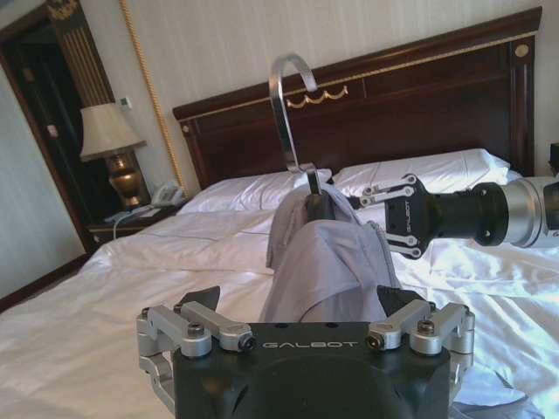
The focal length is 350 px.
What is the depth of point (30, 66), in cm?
302.7
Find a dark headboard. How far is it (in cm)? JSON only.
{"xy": [452, 91], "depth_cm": 157.9}
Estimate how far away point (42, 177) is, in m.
3.211
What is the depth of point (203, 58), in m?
2.110
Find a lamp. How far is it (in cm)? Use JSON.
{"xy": [109, 137], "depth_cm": 227.2}
